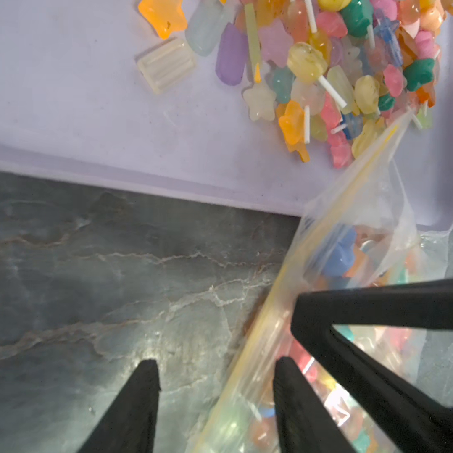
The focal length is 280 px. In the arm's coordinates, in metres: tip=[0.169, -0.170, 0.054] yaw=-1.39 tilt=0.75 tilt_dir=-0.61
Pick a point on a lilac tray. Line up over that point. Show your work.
Lilac tray: at (6, 49)
Going straight down, the gripper lands at: (160, 335)
Gap right in the picture ~ -0.059 m
Gap up in the picture ~ 0.104 m
Picture right, in the arm's axes = (cos(yaw), sin(yaw)) = (cos(-1.39), sin(-1.39)) = (0.180, -0.984)
Picture up, in the arm's axes = (-sin(yaw), cos(yaw)) = (0.984, 0.180)
Move = gap right * picture right + gap up * picture up = -0.059 * (0.180, -0.984) + 0.104 * (0.984, 0.180) = (0.092, 0.077) m
New position = tip + move = (0.169, -0.170) + (0.092, 0.077) = (0.261, -0.093) m
Length of the move = sqrt(0.092**2 + 0.077**2) = 0.120 m
Lined up already (within 0.02 m)? 0.120 >= 0.02, so no
